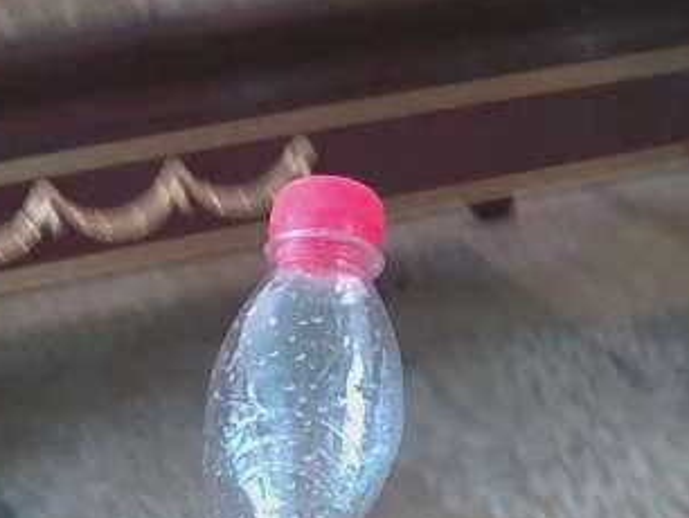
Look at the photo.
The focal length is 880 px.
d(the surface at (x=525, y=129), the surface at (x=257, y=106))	0.253 m.
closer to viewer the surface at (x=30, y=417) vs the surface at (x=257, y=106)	The surface at (x=257, y=106).
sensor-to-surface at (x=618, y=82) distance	0.851 m.
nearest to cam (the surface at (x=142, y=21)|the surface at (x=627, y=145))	The surface at (x=142, y=21).
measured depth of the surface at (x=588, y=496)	0.911 m.
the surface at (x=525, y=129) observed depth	0.840 m.
